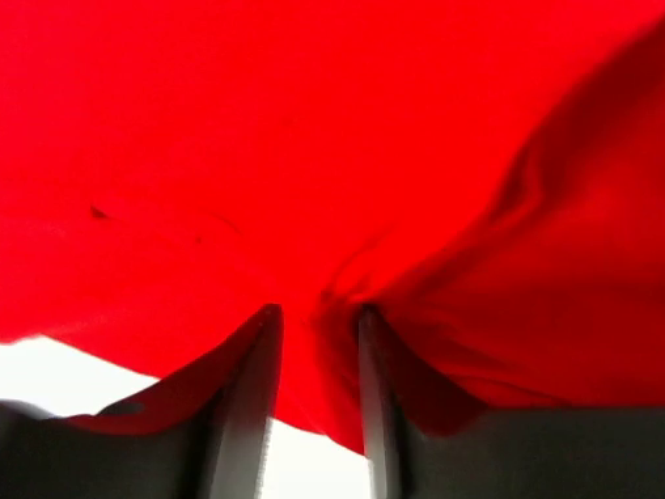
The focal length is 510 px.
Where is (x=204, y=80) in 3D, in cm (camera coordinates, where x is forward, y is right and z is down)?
(16.6, -4.1, -5.4)

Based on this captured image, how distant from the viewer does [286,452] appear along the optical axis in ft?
0.71

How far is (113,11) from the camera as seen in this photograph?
175 millimetres

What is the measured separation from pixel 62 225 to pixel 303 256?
5.11 inches

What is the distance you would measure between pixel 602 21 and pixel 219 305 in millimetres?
155

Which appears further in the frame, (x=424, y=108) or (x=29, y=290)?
(x=29, y=290)

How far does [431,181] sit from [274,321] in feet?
0.19

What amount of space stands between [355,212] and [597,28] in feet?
0.25

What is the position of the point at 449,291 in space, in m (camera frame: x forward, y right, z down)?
(0.147, 0.034, 0.012)

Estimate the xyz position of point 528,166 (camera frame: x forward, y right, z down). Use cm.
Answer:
(12.2, 4.7, -2.0)

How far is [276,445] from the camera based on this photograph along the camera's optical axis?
0.718ft

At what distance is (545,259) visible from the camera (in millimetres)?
129

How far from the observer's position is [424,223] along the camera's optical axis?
0.14 metres

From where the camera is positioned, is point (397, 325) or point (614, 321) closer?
point (614, 321)

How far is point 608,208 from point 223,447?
0.10 meters

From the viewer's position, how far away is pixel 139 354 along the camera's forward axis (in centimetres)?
24.2

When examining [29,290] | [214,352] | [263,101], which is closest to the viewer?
[214,352]

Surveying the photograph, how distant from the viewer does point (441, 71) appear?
4.96 inches

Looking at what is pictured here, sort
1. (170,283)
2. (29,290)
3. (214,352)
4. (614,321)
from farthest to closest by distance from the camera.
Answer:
(29,290) → (170,283) → (614,321) → (214,352)

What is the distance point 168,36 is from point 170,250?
0.258 ft

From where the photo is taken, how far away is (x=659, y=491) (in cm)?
3.0

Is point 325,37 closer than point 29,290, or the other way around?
point 325,37

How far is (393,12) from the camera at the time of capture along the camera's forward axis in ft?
0.42
